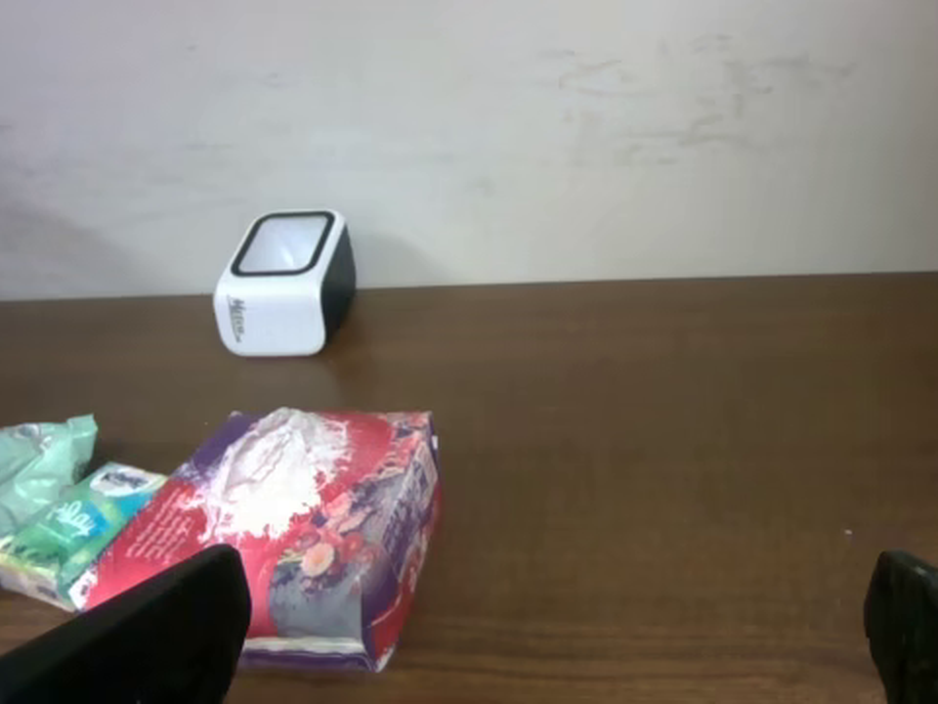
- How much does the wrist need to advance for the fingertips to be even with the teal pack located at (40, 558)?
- Along the gripper's pointing direction, the teal pack located at (40, 558) lies ahead of the fingertips by 159 mm.
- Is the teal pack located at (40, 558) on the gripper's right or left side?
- Relative to my fingers, the teal pack located at (40, 558) is on my left.
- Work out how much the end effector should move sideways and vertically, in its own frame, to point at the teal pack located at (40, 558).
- In the end effector's frame, pointing the fingers straight at the teal pack located at (40, 558) calls for a shift of 247 mm left and 145 mm down.
